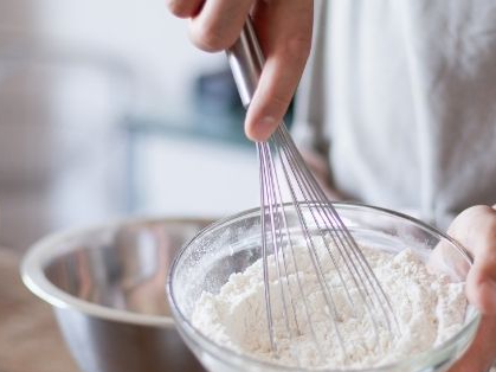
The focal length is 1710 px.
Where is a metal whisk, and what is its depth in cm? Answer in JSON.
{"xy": [310, 223], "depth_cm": 107.3}
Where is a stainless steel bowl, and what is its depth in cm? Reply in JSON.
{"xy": [126, 315], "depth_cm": 118.0}
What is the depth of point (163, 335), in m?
1.170
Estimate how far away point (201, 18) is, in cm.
101.3
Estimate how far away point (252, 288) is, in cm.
100.9
